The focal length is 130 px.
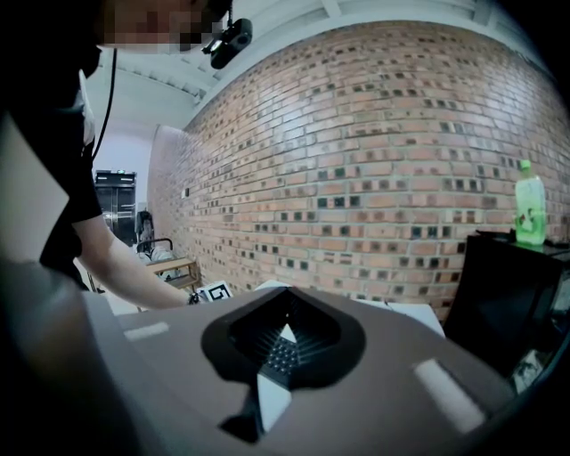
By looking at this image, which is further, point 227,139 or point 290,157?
point 227,139

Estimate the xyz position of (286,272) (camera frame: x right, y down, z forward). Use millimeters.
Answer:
(-4, 267, 691)

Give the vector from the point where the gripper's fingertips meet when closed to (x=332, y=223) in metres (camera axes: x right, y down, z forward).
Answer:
(0.201, -0.052, 0.449)

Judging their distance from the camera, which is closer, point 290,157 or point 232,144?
point 290,157

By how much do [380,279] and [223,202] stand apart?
1051 millimetres

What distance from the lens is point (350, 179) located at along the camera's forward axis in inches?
19.90

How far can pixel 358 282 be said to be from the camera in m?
0.508

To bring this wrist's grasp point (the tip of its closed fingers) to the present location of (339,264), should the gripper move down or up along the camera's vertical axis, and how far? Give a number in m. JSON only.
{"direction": "down", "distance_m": 0.126}

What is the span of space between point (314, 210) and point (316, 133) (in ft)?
1.207

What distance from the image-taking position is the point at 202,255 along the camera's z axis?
1185mm

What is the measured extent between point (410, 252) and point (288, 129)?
796 millimetres

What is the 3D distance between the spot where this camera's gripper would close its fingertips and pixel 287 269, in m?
0.610

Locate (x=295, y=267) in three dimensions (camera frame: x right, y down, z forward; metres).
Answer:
(0.041, 0.227, 0.661)

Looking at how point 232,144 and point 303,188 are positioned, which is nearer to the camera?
point 303,188

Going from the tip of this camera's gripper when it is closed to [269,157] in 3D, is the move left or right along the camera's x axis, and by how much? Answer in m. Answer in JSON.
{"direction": "left", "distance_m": 0.091}

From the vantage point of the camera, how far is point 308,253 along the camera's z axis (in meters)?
0.619

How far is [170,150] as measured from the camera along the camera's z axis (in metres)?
1.866

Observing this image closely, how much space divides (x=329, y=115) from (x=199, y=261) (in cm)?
160.4

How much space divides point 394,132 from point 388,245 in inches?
17.83

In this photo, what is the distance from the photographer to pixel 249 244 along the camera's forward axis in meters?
0.815

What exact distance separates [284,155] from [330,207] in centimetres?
35.6

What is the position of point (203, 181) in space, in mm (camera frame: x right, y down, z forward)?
(-769, -383, 1095)

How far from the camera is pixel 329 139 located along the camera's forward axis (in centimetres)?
52.8

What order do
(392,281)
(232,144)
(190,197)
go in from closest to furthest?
1. (392,281)
2. (232,144)
3. (190,197)

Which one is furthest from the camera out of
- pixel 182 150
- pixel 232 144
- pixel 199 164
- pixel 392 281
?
pixel 182 150

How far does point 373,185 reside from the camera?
0.461m

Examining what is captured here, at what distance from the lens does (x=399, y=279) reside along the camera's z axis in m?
0.421
